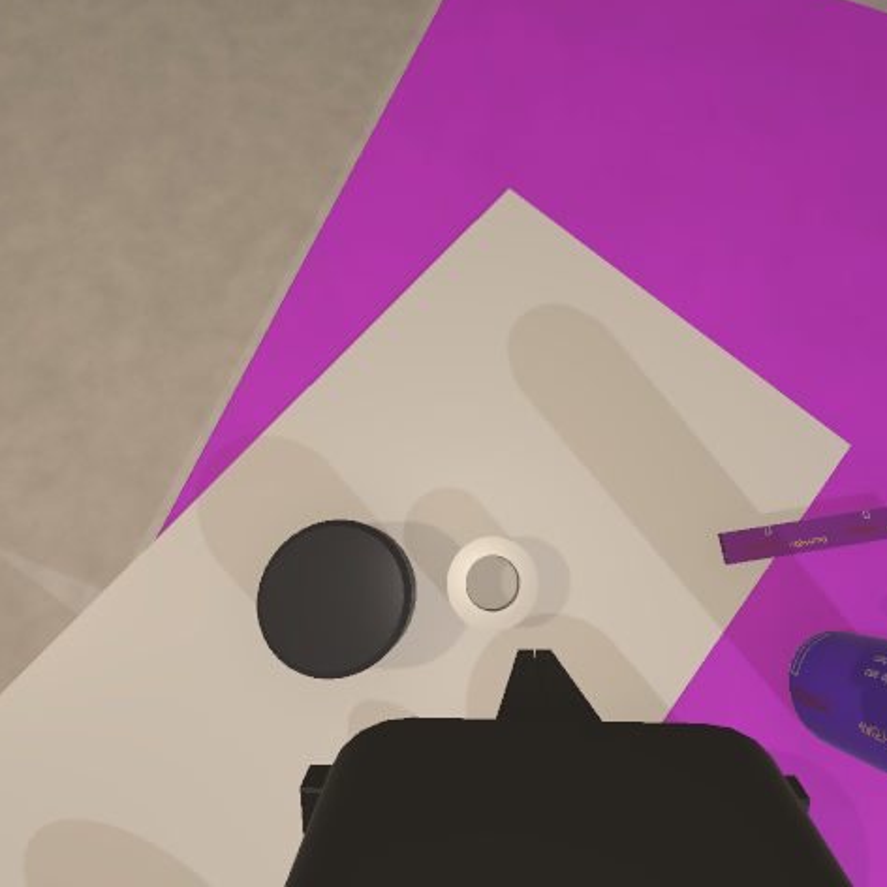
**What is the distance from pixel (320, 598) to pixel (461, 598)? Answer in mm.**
78

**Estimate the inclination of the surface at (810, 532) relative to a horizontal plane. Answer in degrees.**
0

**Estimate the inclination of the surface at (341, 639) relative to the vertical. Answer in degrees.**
90

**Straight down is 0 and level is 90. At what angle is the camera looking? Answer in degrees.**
13

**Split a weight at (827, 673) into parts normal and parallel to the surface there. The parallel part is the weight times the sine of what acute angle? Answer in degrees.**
90

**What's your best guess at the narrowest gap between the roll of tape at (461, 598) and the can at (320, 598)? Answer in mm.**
19

